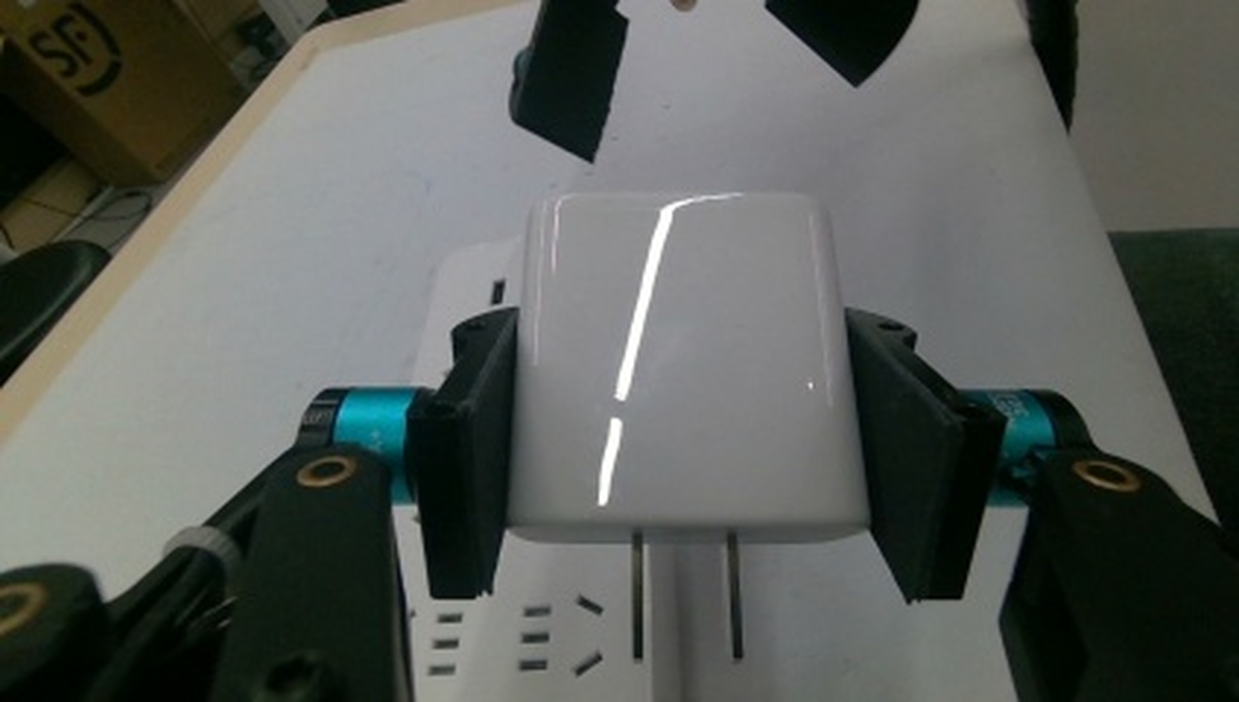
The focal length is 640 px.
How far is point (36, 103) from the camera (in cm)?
209.9
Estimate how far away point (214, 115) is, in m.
2.50
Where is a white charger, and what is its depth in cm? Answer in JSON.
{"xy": [685, 431], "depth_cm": 8.0}
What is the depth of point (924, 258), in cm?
23.1
